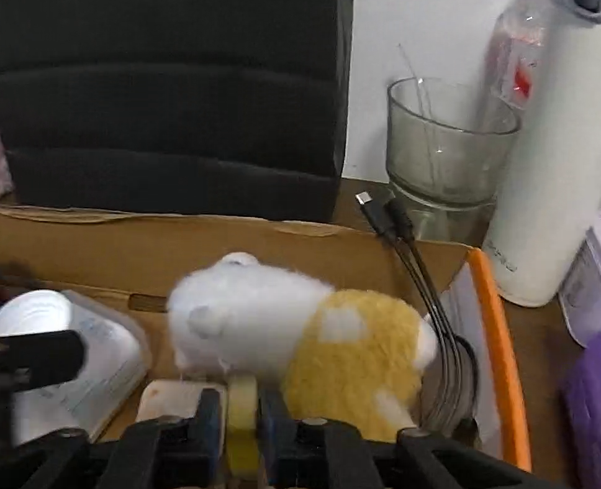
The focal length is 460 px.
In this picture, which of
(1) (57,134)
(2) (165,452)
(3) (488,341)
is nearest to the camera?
(2) (165,452)

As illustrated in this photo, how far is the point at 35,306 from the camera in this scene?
0.158 meters

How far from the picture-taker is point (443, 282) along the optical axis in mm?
228

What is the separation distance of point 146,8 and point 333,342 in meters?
0.206

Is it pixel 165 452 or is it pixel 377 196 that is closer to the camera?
pixel 165 452

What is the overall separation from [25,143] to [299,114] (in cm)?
20.9

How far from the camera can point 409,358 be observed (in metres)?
0.175

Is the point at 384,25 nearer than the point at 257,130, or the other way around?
the point at 257,130

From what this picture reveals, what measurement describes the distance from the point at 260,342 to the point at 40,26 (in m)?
0.243

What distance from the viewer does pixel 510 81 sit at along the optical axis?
0.925ft

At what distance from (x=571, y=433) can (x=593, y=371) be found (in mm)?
42

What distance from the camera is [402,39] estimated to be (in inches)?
12.61

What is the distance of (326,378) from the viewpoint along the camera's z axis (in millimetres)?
170

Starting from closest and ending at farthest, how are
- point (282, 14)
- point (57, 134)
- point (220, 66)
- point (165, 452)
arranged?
1. point (165, 452)
2. point (282, 14)
3. point (220, 66)
4. point (57, 134)

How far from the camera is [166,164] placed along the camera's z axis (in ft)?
0.964

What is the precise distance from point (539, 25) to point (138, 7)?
25.4 cm

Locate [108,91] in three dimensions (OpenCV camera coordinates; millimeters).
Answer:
(-118, -101, 266)

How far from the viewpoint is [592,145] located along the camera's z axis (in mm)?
210

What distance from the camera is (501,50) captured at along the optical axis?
28.8 centimetres

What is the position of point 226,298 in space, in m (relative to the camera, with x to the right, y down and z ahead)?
(-0.031, 0.023, 0.192)

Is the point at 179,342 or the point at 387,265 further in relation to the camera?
the point at 387,265

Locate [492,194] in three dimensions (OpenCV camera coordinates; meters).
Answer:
(0.122, -0.034, 0.276)

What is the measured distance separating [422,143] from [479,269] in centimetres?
8.8
